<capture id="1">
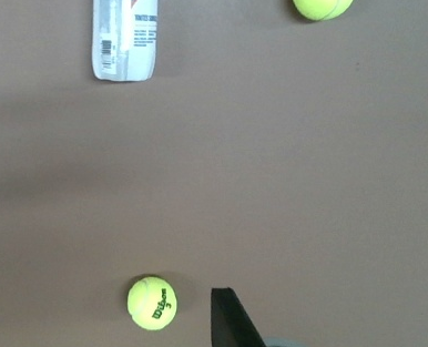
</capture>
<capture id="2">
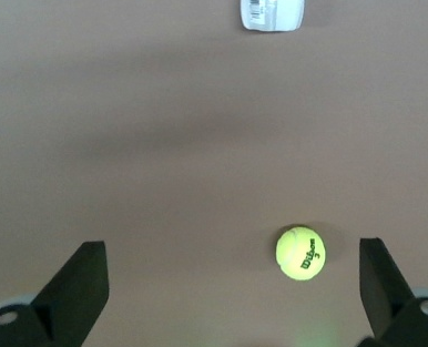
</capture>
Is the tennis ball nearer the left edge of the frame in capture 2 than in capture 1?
No.
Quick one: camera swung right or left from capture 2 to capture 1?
Right.
